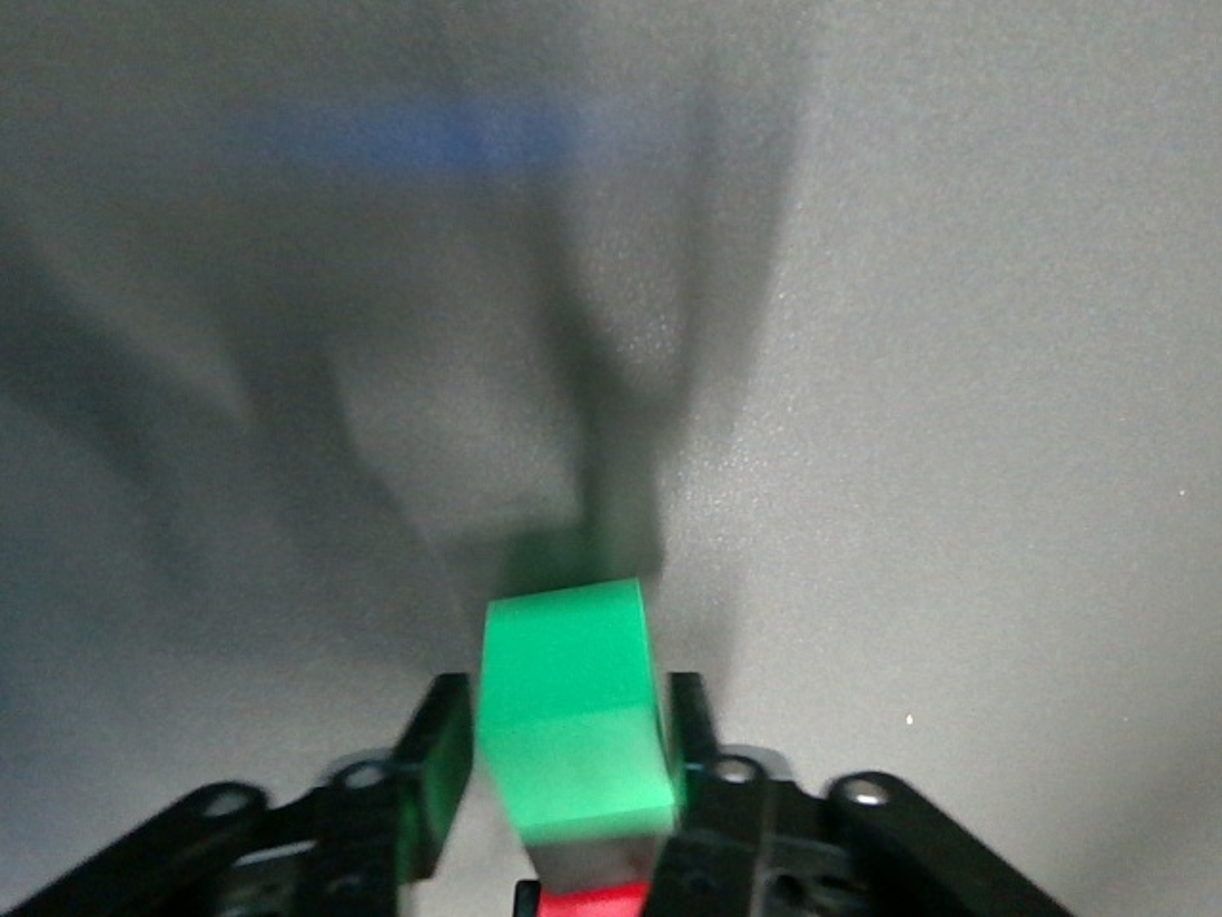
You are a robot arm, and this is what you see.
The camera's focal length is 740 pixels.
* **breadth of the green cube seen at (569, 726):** 3 cm
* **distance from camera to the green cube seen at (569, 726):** 13 cm
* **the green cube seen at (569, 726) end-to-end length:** 5 cm
